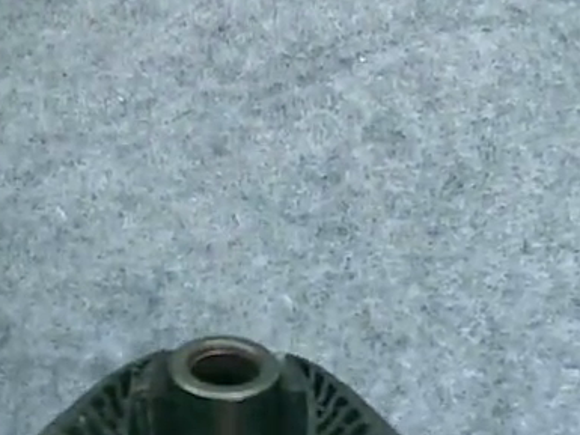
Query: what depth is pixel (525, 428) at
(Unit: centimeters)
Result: Approx. 15.2 centimeters
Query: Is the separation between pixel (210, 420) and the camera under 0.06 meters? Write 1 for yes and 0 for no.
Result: 0
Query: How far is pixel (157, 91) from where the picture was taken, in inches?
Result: Approx. 7.2 inches
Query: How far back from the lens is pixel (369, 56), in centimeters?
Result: Approx. 18.0 centimeters
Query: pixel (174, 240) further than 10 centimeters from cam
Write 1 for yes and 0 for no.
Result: 1
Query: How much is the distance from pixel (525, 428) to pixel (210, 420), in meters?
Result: Approx. 0.080 meters
